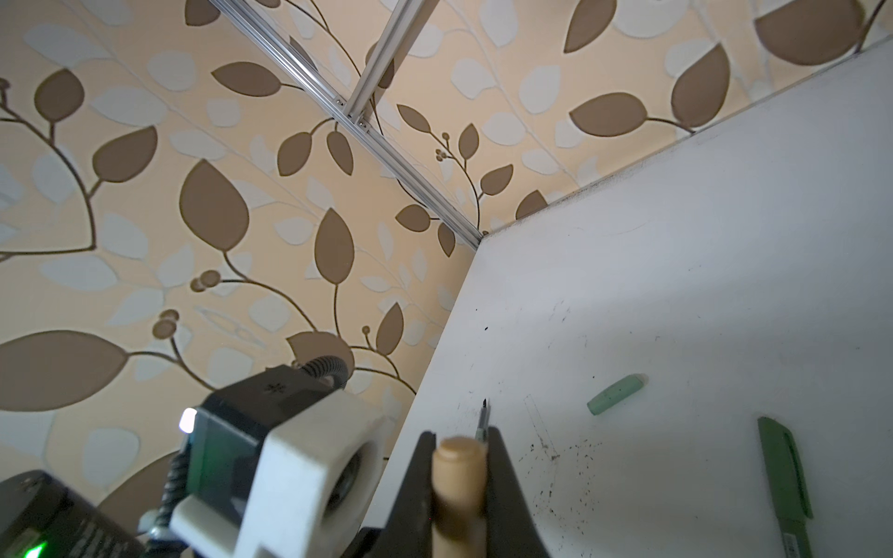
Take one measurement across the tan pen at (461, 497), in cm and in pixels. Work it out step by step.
Actual size: about 1.2 cm
Opposite edges: (432, 497), (485, 497)
Size in the image = 485 - 432 = 53 px
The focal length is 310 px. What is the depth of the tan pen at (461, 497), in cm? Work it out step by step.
Depth = focal length * actual size / size in the image = 310 * 1.2 / 53 = 7.0 cm
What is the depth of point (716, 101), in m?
0.436
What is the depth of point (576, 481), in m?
0.305
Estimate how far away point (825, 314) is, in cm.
24.0
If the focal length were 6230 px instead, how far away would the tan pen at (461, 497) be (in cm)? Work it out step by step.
Depth = focal length * actual size / size in the image = 6230 * 1.2 / 53 = 141.1 cm
